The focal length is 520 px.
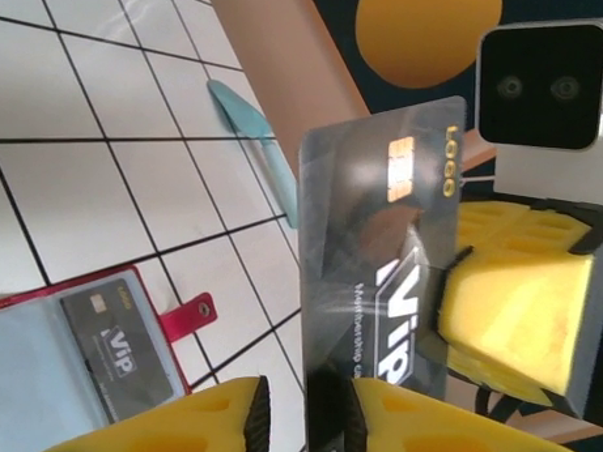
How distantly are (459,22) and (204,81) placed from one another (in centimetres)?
31.7

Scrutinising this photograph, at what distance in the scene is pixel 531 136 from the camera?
18.2 cm

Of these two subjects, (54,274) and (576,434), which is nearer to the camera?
(54,274)

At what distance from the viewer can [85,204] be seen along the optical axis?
362 millimetres

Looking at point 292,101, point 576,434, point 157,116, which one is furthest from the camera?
point 292,101

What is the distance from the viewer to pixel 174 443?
0.239ft

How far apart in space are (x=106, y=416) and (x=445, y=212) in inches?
10.26

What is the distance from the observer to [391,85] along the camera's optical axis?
0.664 metres

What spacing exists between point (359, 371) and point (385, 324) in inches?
0.42

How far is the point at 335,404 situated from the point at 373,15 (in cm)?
65.3

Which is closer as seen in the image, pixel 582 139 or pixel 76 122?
pixel 582 139

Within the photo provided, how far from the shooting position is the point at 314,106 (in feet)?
2.320

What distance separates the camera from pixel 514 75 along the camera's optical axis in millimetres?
180

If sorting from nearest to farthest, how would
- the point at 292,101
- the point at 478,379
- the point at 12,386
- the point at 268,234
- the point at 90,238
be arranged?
the point at 478,379, the point at 12,386, the point at 90,238, the point at 268,234, the point at 292,101

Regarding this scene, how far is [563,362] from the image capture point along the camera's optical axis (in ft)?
0.400

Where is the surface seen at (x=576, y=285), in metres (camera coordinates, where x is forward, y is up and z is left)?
(0.121, -0.014, -0.065)

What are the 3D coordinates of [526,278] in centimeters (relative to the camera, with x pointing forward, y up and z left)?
(12.0, -1.2, -5.2)

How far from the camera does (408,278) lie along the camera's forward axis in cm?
10.5

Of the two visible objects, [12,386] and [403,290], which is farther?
[12,386]

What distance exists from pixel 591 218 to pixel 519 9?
534 millimetres

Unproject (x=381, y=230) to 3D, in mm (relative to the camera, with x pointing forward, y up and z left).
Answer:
(94, -1, -14)

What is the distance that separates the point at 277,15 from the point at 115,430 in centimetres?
72.1

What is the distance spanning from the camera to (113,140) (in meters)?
0.413
